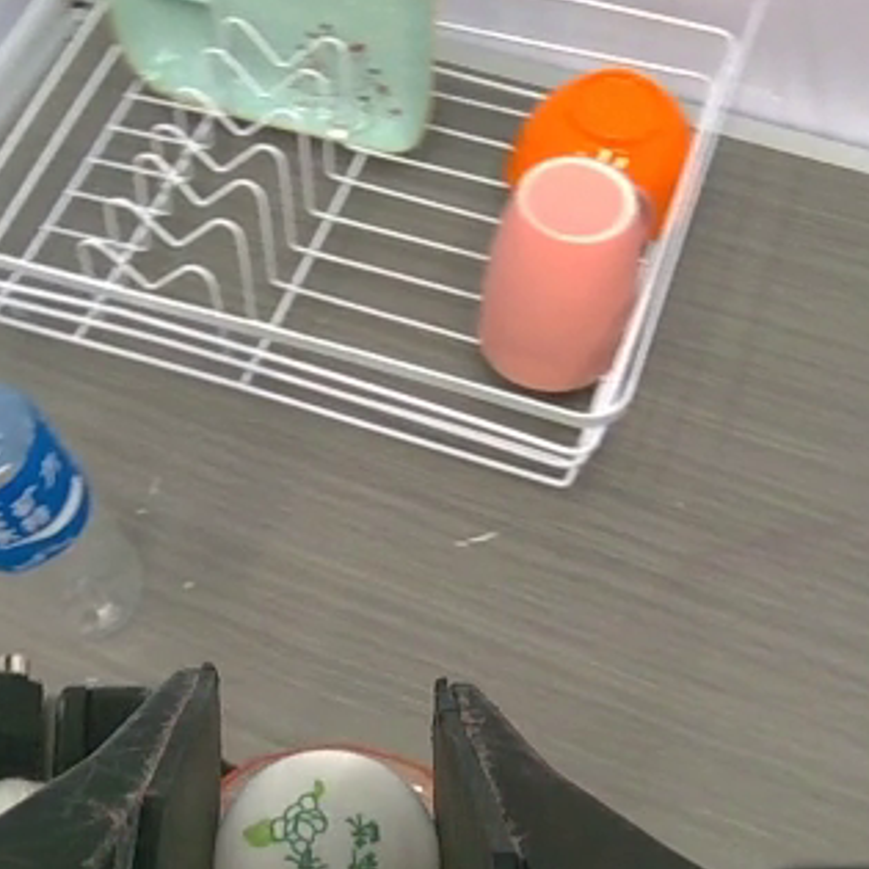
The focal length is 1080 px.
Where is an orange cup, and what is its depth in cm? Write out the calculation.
Position in the image: (602, 128)
Endpoints: (532, 111), (681, 170)
Span in pixels = sqrt((681 - 532)^2 + (170 - 111)^2) = 160 px
Actual span ≈ 9.3 cm
Depth = focal length * actual span / span in pixels = 1080 * 9.3 / 160 = 62.8 cm
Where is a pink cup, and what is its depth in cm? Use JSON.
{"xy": [561, 277], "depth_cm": 52.2}
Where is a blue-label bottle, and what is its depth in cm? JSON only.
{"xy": [23, 500], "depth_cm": 45.8}
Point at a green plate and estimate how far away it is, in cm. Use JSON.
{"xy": [268, 26], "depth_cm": 65.3}
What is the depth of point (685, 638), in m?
0.559
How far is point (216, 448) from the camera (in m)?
0.628
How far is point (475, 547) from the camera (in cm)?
58.9
